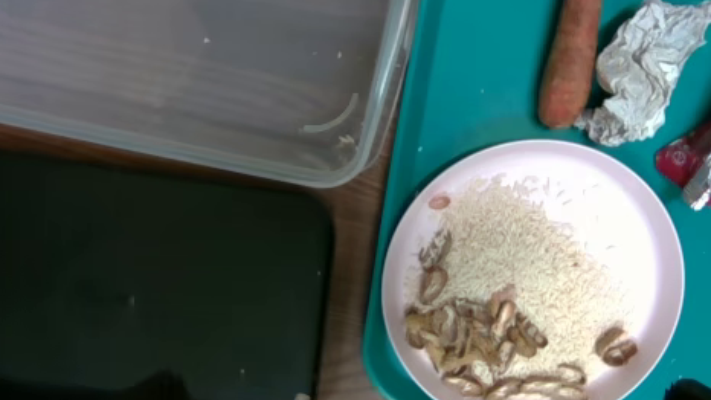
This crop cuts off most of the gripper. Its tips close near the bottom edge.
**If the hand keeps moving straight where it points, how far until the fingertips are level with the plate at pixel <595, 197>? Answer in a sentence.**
The gripper's remaining advance to be level with the plate at pixel <595, 197> is 21.2 cm.

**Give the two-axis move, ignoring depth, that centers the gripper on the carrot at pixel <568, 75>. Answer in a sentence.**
Centering the claw on the carrot at pixel <568, 75> means moving it 7.8 cm to the right and 2.5 cm up.

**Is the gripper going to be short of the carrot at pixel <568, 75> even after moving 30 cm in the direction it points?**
no

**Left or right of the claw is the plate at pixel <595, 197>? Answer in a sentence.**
To grasp the plate at pixel <595, 197>, the jaws have to slide right.

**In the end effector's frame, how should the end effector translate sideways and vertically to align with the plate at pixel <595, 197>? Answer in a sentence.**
In the gripper's frame, pointing the fingers straight at the plate at pixel <595, 197> calls for a shift of 10.4 cm to the right and 4.9 cm down.

